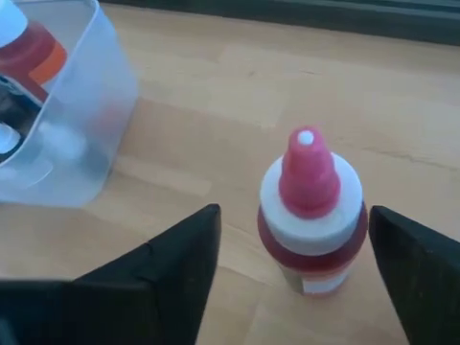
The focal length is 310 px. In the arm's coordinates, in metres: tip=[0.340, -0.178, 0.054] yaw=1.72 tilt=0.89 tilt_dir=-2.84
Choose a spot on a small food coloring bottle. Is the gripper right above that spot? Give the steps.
Small food coloring bottle: pixel (310, 216)
Where the gripper would land: (297, 223)
Error right in the image ≈ 0.007 m
Error up in the image ≈ -0.009 m, after correcting for the viewing angle (in raw pixels, the point is above the landing spot)
Image right, in the arm's axes = (cos(yaw), sin(yaw)) = (cos(1.72), sin(1.72)) = (-0.149, 0.989)
Image up, in the arm's axes = (-sin(yaw), cos(yaw)) = (-0.989, -0.149)
Move = error right * image right + error up * image up = 0.007 * (-0.149, 0.989) + (-0.009) * (-0.989, -0.149) = (0.008, 0.008) m
Target = tip + move = (0.340, -0.178) + (0.008, 0.008) = (0.348, -0.170) m
Length of the move = sqrt(0.008^2 + 0.008^2) = 0.011 m
Lined up (within 0.02 m)? 0.011 < 0.02, so yes
